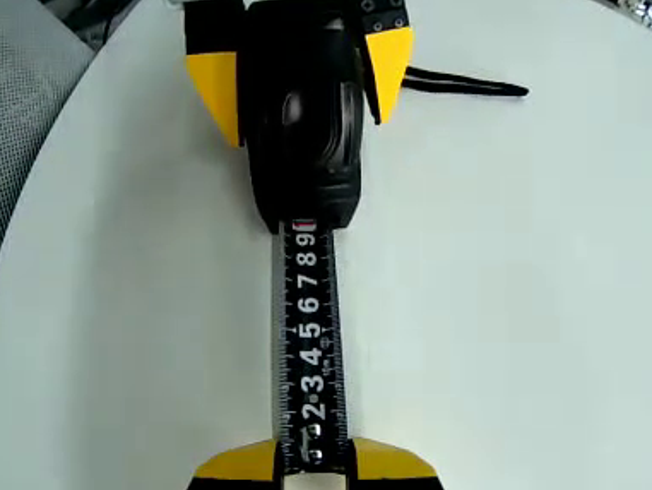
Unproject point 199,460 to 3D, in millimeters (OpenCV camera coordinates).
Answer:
(-48, 81, 114)

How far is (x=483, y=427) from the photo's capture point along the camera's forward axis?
0.12 m

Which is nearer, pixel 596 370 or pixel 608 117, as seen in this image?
pixel 596 370

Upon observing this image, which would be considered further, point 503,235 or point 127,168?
point 127,168

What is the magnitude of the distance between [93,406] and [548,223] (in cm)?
23.7

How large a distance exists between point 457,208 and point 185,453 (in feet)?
0.53

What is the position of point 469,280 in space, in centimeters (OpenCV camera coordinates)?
(6.3, 1.5, 15.0)

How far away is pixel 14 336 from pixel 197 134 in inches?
6.07

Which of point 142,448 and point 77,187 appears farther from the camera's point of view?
point 77,187

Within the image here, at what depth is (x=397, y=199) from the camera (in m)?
0.17

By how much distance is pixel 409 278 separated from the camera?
0.15m

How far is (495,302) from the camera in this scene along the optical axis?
0.14m

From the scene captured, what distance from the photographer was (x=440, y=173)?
0.18 m

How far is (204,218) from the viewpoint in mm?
165

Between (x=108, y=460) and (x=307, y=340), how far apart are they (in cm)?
10.0

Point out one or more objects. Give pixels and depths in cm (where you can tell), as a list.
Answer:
- case (305, 132): 12.0 cm
- thin black cord (459, 83)
- blade (310, 346): 12.5 cm

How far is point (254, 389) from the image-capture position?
12.8 cm

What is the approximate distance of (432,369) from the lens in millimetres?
132
